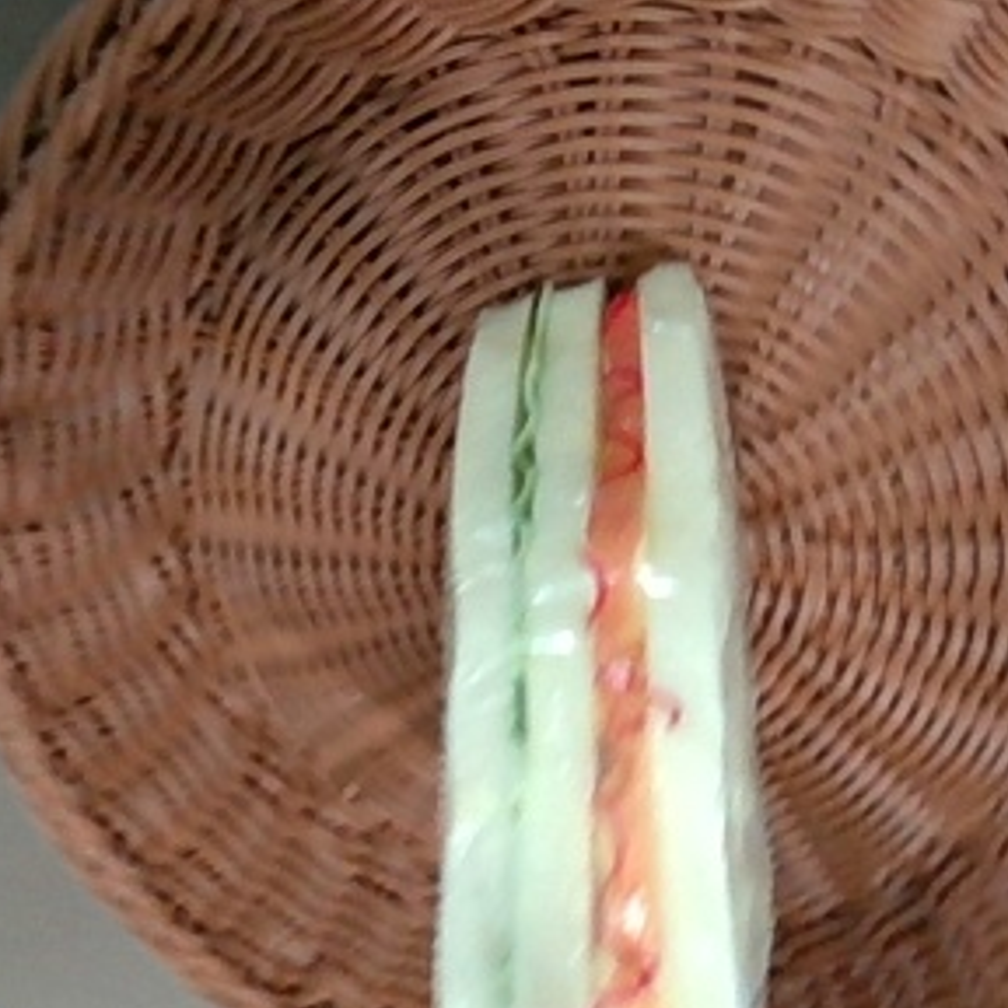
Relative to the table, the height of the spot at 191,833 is 1.3 in.
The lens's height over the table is 11.2 in.
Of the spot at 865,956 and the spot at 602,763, the spot at 865,956 is lower.
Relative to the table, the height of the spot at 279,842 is 0.8 in.
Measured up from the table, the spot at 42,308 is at 1.4 in.
